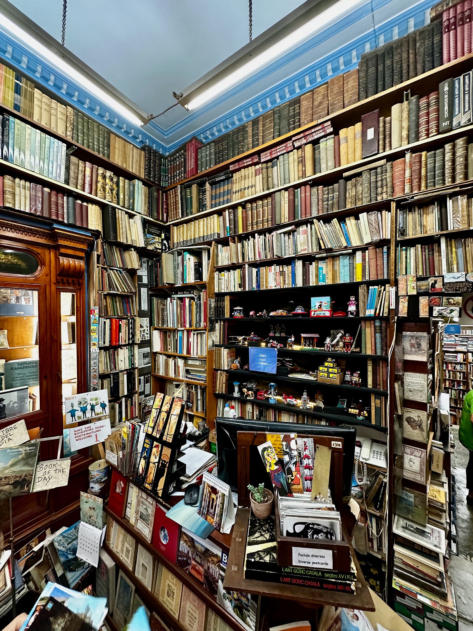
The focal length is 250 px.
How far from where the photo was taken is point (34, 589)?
4.86 ft

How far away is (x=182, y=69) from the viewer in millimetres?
2379

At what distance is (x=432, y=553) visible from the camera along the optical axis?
1.55 m

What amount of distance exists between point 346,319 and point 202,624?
1904 millimetres

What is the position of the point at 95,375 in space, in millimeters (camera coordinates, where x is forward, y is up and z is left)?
(2502, -596, 1393)

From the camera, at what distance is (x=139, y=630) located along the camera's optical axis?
2.50ft

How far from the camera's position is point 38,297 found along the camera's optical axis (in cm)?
219

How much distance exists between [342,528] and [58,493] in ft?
8.03

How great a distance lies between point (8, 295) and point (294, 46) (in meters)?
3.23

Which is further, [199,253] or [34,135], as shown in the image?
[199,253]

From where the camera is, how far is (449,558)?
1842 mm

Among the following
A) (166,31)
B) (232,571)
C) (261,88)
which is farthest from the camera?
(261,88)

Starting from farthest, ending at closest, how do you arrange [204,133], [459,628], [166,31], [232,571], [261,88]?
[204,133]
[261,88]
[166,31]
[459,628]
[232,571]

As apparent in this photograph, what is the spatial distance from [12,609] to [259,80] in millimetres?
4211

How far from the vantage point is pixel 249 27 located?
6.76 feet

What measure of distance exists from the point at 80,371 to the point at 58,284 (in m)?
0.84

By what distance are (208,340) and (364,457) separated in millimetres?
1713

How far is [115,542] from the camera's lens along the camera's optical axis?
149 centimetres

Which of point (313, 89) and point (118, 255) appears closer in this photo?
point (313, 89)

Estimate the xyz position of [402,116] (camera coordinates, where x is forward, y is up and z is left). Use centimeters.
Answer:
(182, 144, -120)

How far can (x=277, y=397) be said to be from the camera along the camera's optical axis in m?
2.39

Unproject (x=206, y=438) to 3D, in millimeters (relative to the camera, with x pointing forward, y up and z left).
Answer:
(1818, -885, 214)

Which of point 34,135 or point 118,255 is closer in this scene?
point 34,135
